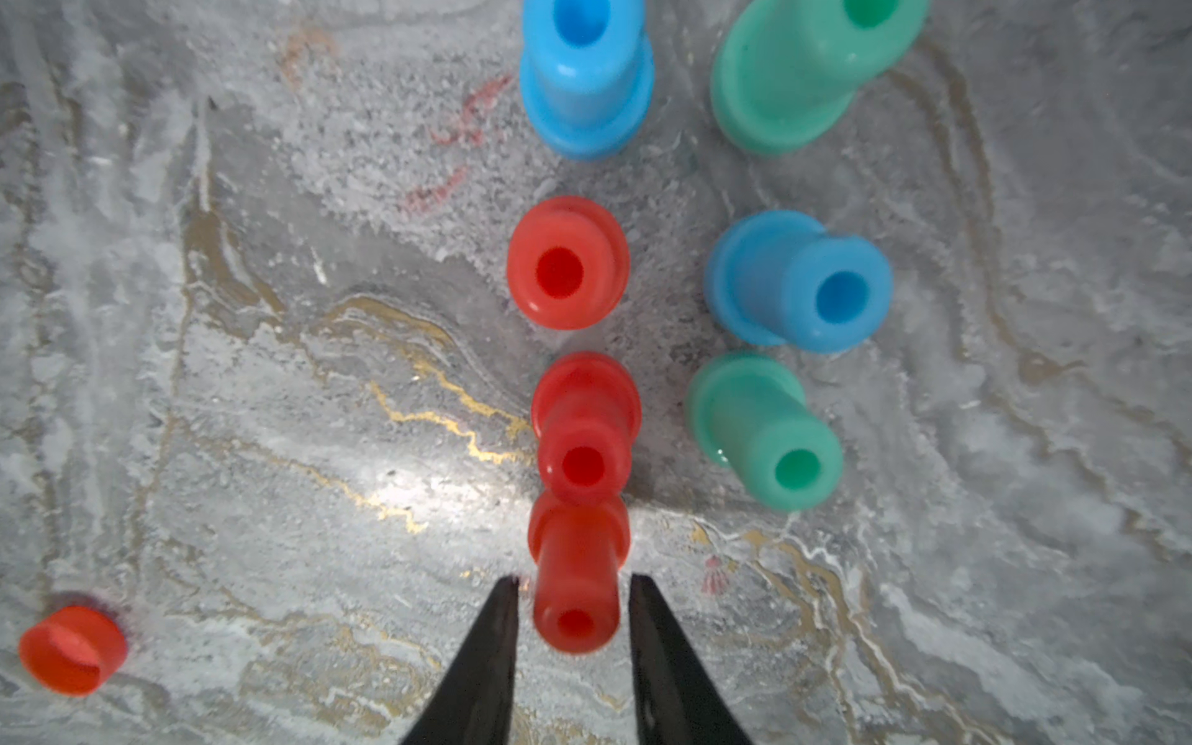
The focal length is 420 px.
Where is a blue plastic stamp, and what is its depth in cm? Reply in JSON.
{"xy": [590, 55], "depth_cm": 5.9}
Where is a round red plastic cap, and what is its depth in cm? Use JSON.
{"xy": [568, 246], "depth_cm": 6.5}
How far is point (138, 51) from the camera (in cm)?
9.3
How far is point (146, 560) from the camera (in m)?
0.128
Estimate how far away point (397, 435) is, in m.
0.114
